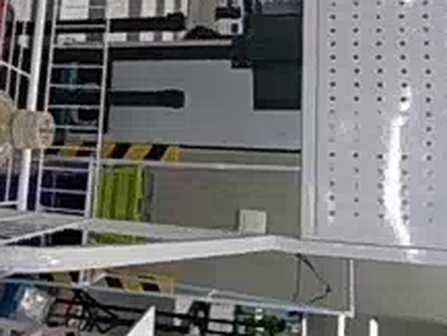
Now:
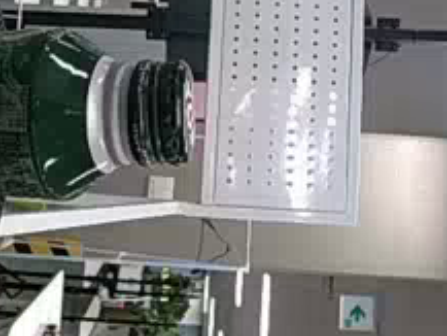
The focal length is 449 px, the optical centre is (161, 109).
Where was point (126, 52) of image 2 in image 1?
[211, 83]
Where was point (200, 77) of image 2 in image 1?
[292, 104]
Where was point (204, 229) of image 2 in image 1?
[301, 267]
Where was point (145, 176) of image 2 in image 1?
[235, 208]
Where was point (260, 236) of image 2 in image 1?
[367, 276]
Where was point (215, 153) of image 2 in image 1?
[314, 184]
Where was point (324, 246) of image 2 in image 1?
[443, 291]
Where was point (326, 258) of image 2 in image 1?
[446, 306]
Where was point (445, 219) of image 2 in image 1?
out of view
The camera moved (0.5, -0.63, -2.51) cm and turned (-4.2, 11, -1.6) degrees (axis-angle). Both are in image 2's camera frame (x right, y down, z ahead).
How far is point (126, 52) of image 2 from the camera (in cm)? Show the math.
Match in image 1: (211, 83)
Lens distortion: small
Without the rotation = (211, 83) rotated by (4.2, -11, 1.6) degrees = (126, 50)
Parallax in y = 50 - 52 = -2 px, too small to triangulate
Depth by eye: about 239.1 cm
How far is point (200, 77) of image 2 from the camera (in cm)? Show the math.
Match in image 1: (292, 104)
Lens distortion: small
Without the rotation = (292, 104) rotated by (4.2, -11, 1.6) degrees = (203, 74)
Parallax in x = 203 - 200 = 3 px, too small to triangulate
Depth by eye: about 162.2 cm
